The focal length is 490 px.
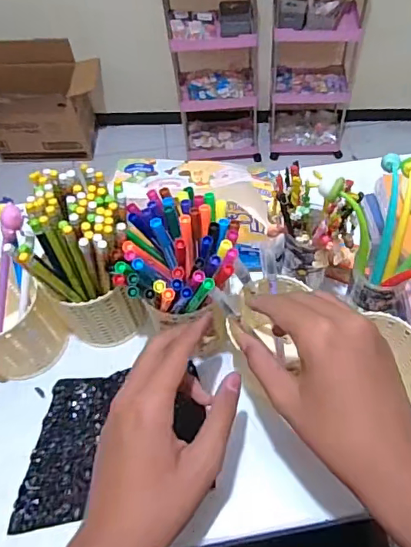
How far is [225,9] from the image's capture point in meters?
1.588

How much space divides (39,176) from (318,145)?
1760 millimetres

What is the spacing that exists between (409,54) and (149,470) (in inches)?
75.23

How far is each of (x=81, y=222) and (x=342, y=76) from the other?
5.452ft

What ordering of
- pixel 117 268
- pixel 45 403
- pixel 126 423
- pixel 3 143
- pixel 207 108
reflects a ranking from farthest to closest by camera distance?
pixel 3 143 → pixel 207 108 → pixel 45 403 → pixel 117 268 → pixel 126 423

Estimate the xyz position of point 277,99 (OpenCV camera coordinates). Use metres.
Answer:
(0.277, -0.669, 1.812)

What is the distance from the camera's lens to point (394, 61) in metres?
1.801

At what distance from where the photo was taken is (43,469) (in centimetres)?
47.8

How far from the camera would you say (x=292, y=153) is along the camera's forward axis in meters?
2.029

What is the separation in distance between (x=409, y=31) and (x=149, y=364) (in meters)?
1.849

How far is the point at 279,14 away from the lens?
150.5 cm

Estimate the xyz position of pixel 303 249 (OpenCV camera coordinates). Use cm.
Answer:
(9.1, -2.3, 44.9)

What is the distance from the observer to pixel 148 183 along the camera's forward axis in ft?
1.802

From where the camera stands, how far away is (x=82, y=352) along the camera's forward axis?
0.529 m

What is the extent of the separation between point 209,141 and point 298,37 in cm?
58.4

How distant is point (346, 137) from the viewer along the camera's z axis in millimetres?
2072

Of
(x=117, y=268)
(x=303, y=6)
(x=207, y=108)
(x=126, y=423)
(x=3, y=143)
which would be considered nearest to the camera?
(x=126, y=423)

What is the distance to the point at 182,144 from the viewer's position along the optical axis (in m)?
2.059

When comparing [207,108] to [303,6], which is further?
[207,108]

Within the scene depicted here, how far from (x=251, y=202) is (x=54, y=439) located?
0.299 m

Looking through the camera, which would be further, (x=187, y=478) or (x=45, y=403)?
(x=45, y=403)

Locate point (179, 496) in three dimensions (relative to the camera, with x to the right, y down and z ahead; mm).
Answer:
(-15, 145, 342)

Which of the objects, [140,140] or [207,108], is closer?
[207,108]
